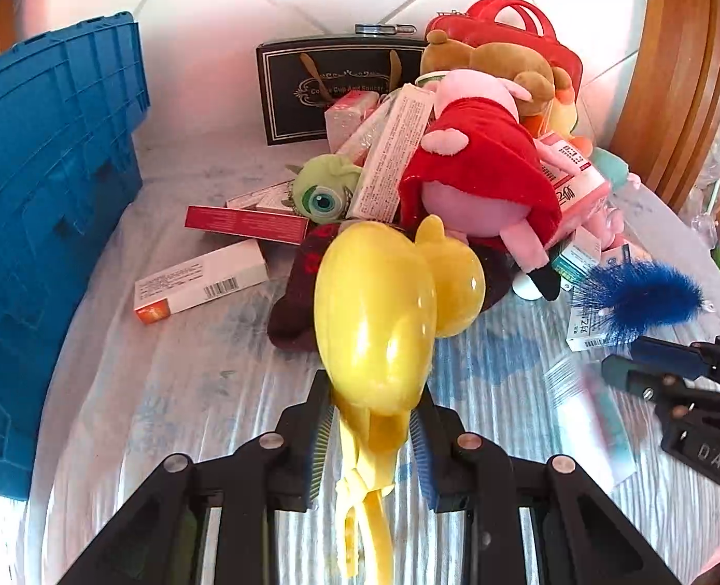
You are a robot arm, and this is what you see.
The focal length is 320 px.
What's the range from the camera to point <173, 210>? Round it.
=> 0.36 m
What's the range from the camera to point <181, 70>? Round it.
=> 0.43 m
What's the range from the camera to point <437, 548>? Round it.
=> 0.14 m
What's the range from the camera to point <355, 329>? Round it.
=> 0.09 m
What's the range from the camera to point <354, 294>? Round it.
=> 0.08 m
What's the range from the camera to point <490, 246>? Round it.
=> 0.20 m
